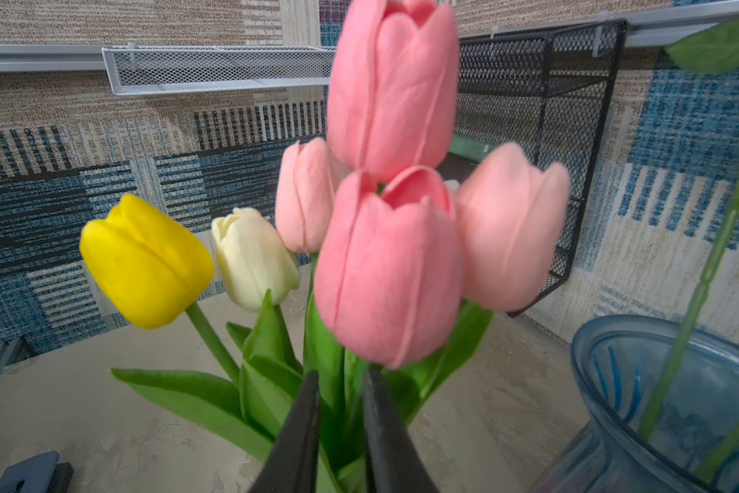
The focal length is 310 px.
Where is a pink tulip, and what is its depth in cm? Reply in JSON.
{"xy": [394, 69], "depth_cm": 7.4}
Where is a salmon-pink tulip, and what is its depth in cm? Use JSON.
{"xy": [312, 174], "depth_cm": 11.8}
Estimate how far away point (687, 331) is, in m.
0.171
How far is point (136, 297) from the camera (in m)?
0.106
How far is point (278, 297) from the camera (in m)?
0.127
